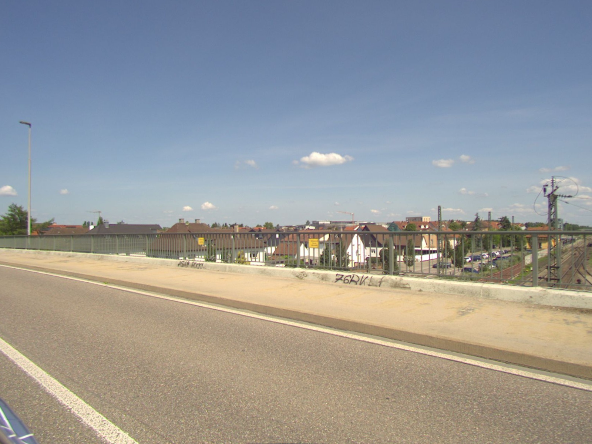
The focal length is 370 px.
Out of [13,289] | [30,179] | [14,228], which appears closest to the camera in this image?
[13,289]

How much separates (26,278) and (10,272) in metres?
3.42

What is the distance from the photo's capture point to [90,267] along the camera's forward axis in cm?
1333

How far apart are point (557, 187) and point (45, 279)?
24307 mm

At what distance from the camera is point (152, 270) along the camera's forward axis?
39.4ft

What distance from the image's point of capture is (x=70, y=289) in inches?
363

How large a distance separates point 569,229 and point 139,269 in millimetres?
11633

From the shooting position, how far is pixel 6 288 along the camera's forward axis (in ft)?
31.4

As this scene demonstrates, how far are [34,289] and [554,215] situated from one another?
23.8 m

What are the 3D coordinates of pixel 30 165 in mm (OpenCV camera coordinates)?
(-17702, -3672, 24203)

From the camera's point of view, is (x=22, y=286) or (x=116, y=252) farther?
(x=116, y=252)

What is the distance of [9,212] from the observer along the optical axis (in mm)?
36425

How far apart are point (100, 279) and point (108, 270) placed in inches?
75.1

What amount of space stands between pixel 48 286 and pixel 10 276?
415 cm

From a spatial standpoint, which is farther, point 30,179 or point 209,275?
point 30,179

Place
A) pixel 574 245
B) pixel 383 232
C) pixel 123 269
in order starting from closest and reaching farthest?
1. pixel 574 245
2. pixel 383 232
3. pixel 123 269

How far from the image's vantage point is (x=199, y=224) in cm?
6035

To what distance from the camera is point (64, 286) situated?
976 cm

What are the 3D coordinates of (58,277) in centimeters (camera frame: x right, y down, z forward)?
(-767, 173, 1175)

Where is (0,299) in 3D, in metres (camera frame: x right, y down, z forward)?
(-6.42, 1.64, 7.89)

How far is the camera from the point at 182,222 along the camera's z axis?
57876 millimetres

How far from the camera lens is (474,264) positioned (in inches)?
262

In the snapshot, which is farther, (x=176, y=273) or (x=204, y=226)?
(x=204, y=226)
